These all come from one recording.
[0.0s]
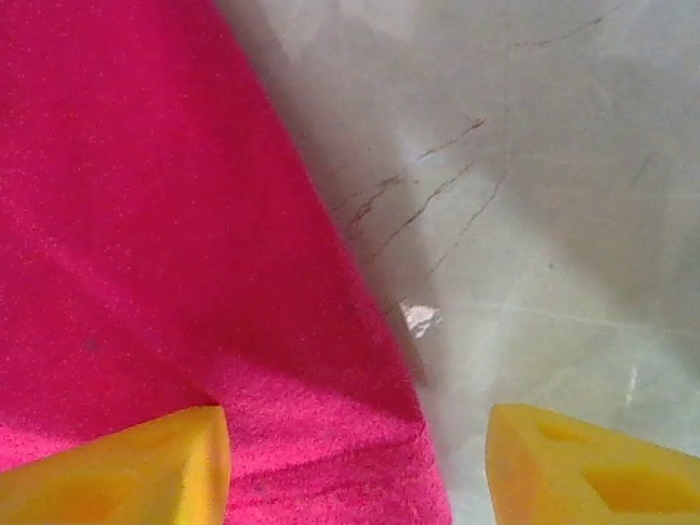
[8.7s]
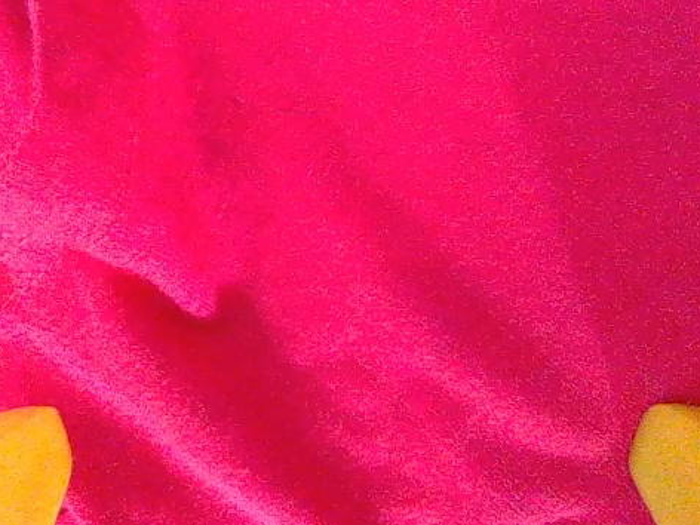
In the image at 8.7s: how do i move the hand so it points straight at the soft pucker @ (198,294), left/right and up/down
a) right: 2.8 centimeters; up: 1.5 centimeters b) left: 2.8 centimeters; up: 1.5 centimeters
b
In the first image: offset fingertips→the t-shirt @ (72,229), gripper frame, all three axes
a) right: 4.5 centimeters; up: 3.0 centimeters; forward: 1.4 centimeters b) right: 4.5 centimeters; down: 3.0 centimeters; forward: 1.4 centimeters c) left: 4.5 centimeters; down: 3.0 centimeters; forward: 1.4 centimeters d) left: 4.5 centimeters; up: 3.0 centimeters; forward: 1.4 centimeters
d
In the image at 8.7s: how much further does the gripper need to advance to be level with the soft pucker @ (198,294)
1.8 centimeters
